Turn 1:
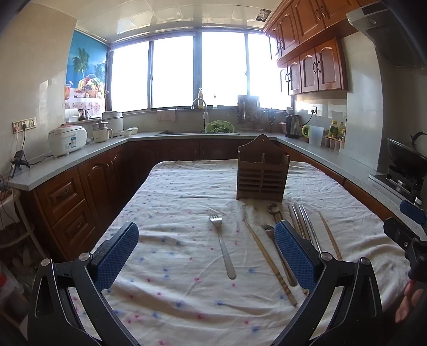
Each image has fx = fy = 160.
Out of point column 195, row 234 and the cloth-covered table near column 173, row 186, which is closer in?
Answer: point column 195, row 234
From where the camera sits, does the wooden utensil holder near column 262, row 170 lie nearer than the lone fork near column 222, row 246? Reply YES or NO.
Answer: NO
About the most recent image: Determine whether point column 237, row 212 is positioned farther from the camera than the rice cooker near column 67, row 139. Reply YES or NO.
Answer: NO
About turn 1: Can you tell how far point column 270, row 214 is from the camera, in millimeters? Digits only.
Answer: 393
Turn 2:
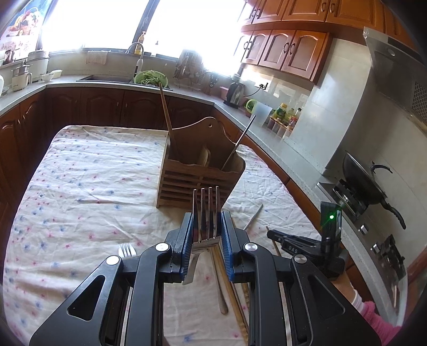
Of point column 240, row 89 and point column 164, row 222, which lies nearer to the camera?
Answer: point column 164, row 222
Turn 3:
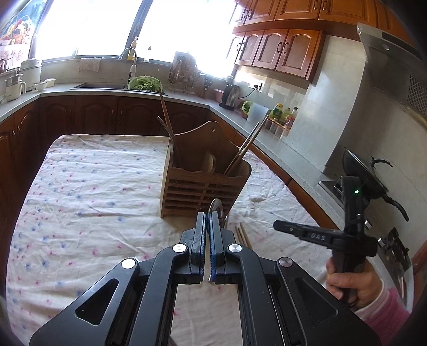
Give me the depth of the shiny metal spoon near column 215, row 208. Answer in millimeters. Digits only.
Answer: 130
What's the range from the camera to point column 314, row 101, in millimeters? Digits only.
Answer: 770
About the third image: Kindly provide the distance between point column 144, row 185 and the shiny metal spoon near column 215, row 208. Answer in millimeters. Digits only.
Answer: 281
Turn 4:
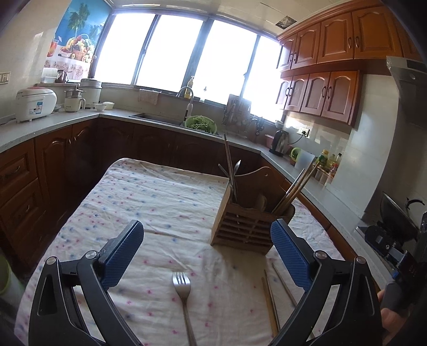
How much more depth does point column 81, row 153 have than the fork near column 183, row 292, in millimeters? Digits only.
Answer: 812
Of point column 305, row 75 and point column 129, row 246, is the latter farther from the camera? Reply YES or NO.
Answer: NO
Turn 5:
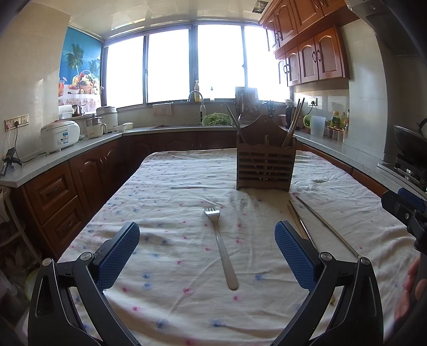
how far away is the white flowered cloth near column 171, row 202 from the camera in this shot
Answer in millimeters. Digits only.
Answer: 354
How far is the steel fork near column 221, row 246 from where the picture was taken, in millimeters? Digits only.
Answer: 233
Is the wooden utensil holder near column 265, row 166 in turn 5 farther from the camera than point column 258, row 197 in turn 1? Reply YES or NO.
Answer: NO
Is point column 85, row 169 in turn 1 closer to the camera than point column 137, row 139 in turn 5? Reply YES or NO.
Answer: YES
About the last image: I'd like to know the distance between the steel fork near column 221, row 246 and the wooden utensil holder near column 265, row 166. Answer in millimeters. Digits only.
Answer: 226
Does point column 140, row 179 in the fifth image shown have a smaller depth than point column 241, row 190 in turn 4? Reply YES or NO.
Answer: NO
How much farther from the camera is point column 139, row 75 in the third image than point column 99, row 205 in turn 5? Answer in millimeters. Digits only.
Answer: 285
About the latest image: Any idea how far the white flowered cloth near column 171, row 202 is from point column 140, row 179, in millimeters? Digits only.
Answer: 184
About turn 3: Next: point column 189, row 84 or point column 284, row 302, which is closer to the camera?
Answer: point column 284, row 302
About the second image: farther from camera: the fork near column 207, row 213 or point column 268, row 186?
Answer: point column 268, row 186
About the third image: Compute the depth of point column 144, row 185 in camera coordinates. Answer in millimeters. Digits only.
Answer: 367
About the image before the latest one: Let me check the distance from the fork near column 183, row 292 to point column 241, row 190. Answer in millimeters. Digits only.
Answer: 237
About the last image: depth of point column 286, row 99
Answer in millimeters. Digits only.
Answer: 1774
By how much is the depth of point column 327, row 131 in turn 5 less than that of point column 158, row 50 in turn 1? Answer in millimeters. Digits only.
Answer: 697
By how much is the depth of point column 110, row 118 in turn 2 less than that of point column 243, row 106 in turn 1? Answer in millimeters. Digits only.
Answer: 612
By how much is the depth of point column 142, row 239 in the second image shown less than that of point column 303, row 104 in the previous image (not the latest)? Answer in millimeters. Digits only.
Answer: 938
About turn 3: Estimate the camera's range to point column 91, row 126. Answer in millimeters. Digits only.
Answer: 993
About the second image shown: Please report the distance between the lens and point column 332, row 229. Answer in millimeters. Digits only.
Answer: 181
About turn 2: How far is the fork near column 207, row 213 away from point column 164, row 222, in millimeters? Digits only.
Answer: 206
